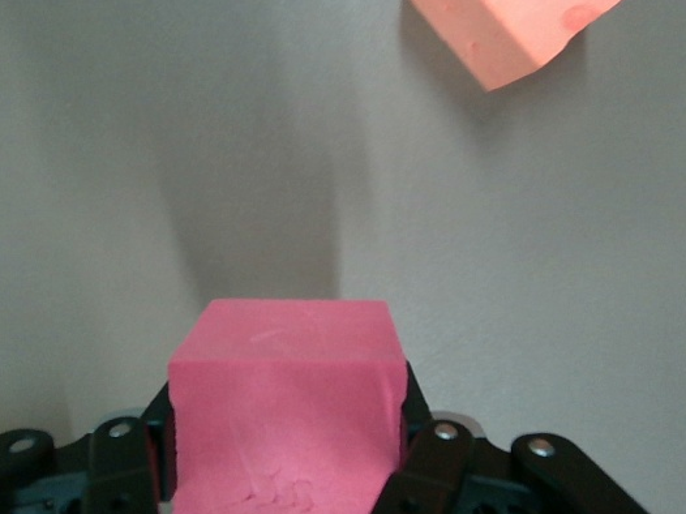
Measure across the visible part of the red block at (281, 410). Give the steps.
True size ≈ 5.5 cm
Opposite edges: (175, 410), (399, 410)
Size in the image = 399 - 175 = 224 px
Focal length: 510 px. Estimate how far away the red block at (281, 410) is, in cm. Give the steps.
Distance = focal length * true size / size in the image = 510 * 5.5 / 224 = 12.5 cm
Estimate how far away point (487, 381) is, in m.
0.247
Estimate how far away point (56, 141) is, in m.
0.233
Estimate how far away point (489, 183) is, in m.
0.237
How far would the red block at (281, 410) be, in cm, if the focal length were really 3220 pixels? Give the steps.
Distance = focal length * true size / size in the image = 3220 * 5.5 / 224 = 79.1 cm
